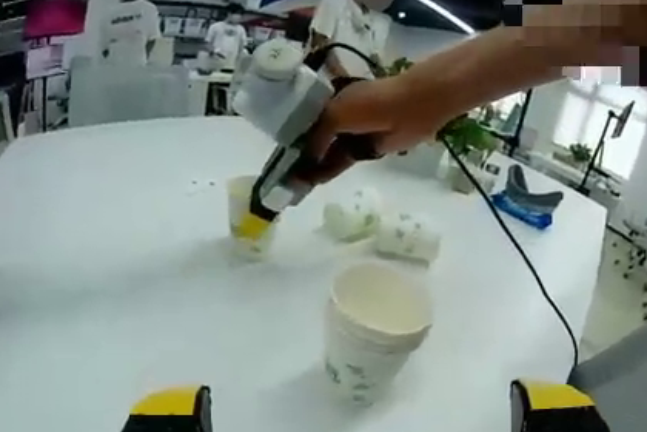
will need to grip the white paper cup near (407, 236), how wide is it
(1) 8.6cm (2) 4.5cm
1
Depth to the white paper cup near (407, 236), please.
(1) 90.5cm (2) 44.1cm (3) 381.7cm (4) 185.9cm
2
